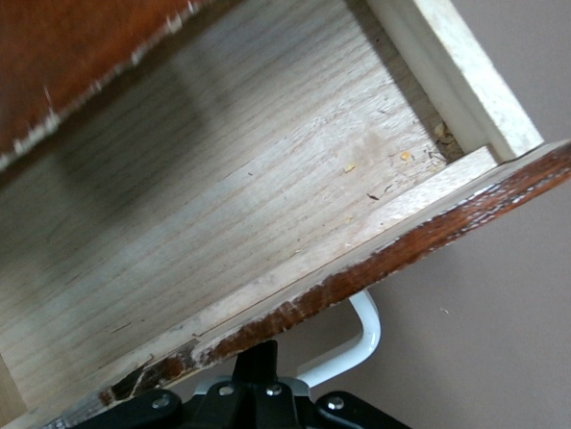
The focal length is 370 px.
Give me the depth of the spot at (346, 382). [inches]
The spot at (346, 382) sits 12.4 in from the camera.
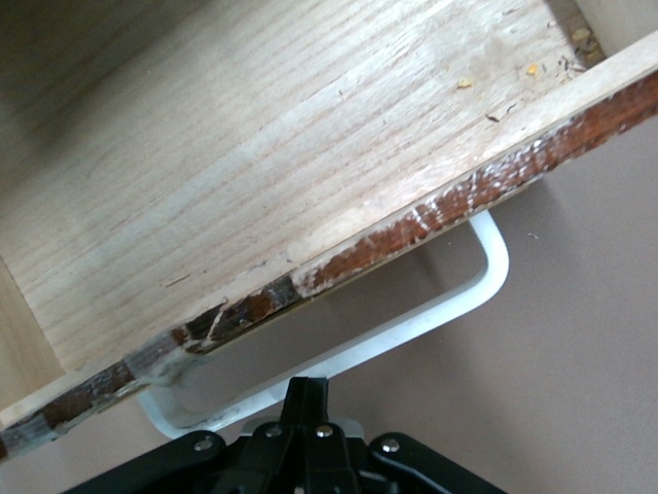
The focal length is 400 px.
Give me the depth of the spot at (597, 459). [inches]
The spot at (597, 459) sits 10.7 in from the camera.
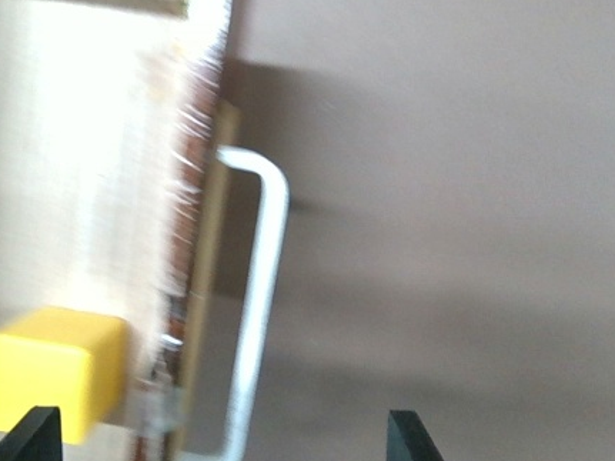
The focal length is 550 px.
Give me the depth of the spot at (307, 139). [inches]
The spot at (307, 139) sits 15.7 in from the camera.
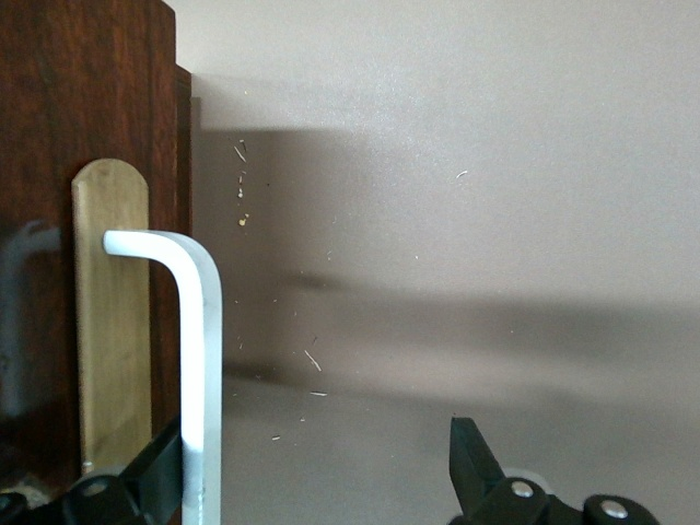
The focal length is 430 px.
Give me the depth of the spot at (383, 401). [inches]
The spot at (383, 401) sits 10.8 in from the camera.
